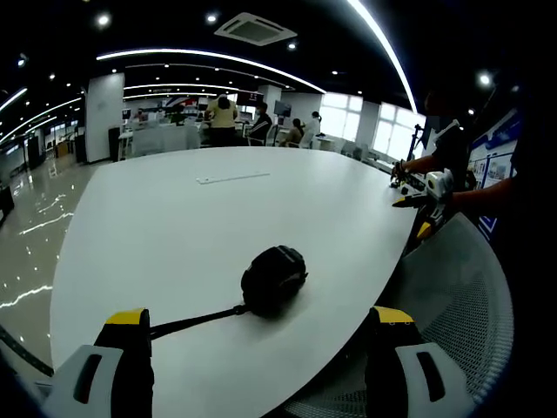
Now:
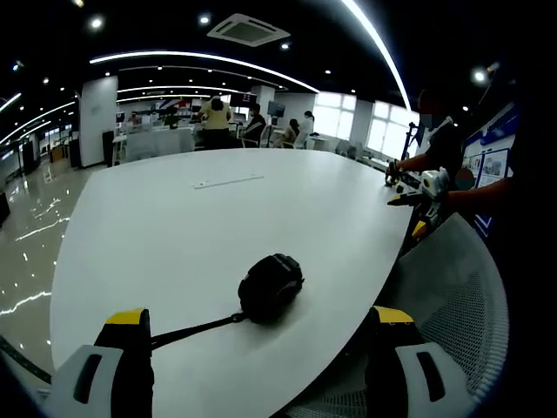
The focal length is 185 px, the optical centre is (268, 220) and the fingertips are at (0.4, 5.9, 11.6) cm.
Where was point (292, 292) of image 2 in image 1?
[295, 285]
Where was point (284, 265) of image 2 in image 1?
[287, 256]
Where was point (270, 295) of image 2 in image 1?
[273, 286]
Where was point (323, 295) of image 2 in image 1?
[327, 290]
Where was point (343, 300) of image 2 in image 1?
[346, 296]
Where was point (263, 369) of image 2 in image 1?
[264, 363]
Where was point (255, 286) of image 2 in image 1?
[258, 277]
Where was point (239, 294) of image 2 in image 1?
[242, 286]
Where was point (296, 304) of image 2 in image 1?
[299, 298]
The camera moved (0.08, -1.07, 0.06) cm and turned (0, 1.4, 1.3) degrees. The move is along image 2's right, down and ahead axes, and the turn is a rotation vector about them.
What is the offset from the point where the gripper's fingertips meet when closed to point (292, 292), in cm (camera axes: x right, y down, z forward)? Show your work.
In image 1: (295, 285)
Lens distortion: small
Corrected for the turn = (295, 285) rotated by (0, -1.4, -1.3) degrees = (292, 284)
Shift in y = 284 - 292 = -8 px, too small to triangulate
Depth by eye ~ 23.3 cm
Right of the camera ~ 3.2 cm
Down from the camera ~ 9.6 cm
From the fingertips = (right, down, depth) - fingertips = (3.2, 9.6, 23.3) - (0.4, 5.9, 11.6) = (2.8, 3.7, 11.7) cm
Would the fingertips close on that exact spot? no
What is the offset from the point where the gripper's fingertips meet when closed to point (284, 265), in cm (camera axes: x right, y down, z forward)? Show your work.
In image 1: (287, 256)
Lens distortion: small
Corrected for the turn = (287, 256) rotated by (0, -1.4, -1.3) degrees = (283, 256)
Shift in y = 256 - 265 = -9 px, too small to triangulate
Depth by eye ~ 22.0 cm
Right of the camera = (x - centre x) * depth / focal length = (284 - 268) * 22.0 / 185 = 1.9 cm
Down from the camera = (y - centre y) * depth / focal length = (265 - 220) * 22.0 / 185 = 5.4 cm
From the fingertips = (right, down, depth) - fingertips = (1.9, 5.4, 22.0) - (0.4, 5.9, 11.6) = (1.5, -0.5, 10.4) cm
Would the fingertips close on that exact spot? no
